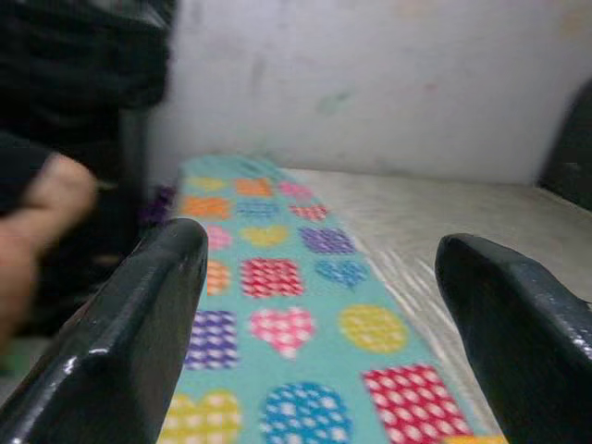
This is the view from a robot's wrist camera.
Prompt: how far apart point <511, 277> and point <344, 277>
(A) 80 centimeters
(B) 164 centimeters
Response: (A)

Prompt: how far apart point <324, 344> and point <568, 327>
(A) 115 centimeters
(B) 376 centimeters
(C) 63 centimeters
(D) 208 centimeters
Response: (C)

Prompt: how far apart point <269, 188> and point <277, 259>
(A) 19 centimeters
(B) 40 centimeters
(C) 57 centimeters
(D) 28 centimeters
Response: (B)

Prompt: what is distance of point <269, 188> to the camera
(A) 122 centimeters
(B) 256 centimeters
Response: (A)

Prompt: At what distance from the camera does point <344, 277> appear?
(A) 44 centimeters
(B) 23 centimeters
(C) 86 centimeters
Response: (C)

